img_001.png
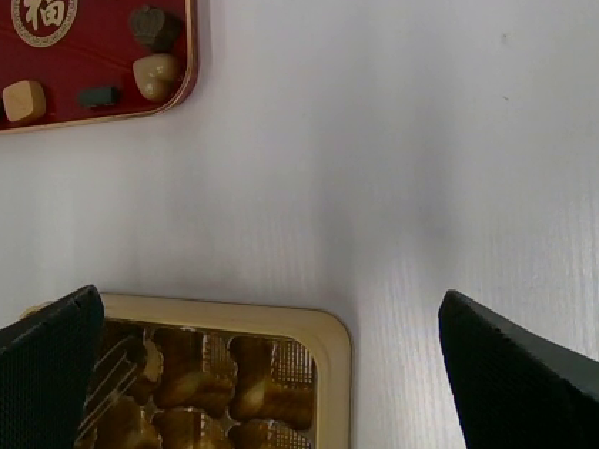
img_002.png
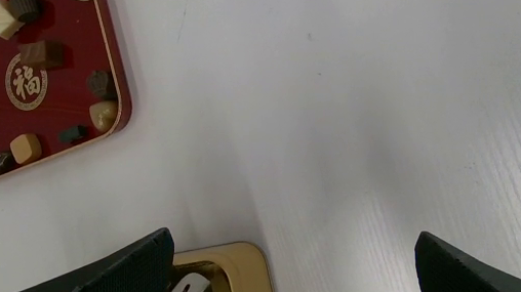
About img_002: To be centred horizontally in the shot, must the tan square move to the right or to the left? right
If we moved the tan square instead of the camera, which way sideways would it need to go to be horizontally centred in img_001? right
